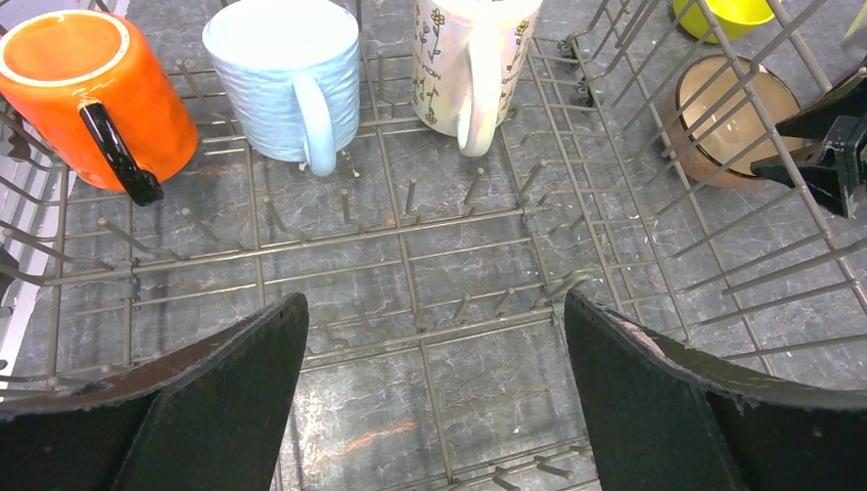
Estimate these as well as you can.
If one arm comes in from the left edge of the photo and another from the right, which arm is farther from the orange mug located at column 85, row 84, left or right?
Right.
If I pad the canvas so the tan bowl located at column 735, row 133 ends up centred, which side needs no padding, left or right?
Left.
Suppose the image were accidentally flipped horizontally. Would the orange mug located at column 85, row 84 then show up to the right or left of the light-blue mug located at column 281, row 45?
Right.
Is the light-blue mug located at column 281, row 45's pixel x-coordinate greater than half the image width?
No.
